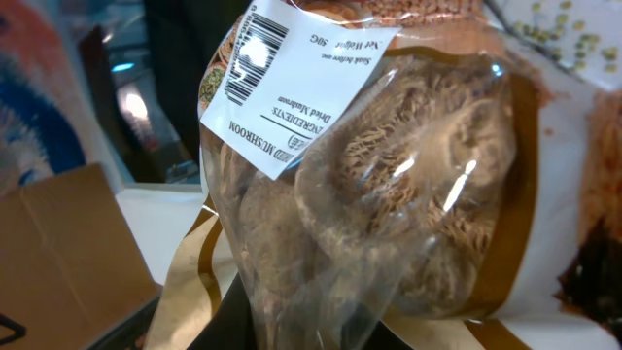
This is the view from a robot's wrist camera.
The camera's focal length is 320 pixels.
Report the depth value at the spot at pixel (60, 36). roughly 92.6 centimeters
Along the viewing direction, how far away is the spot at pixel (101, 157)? roughly 102.3 centimeters
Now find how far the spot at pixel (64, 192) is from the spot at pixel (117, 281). roughly 33.5 centimeters
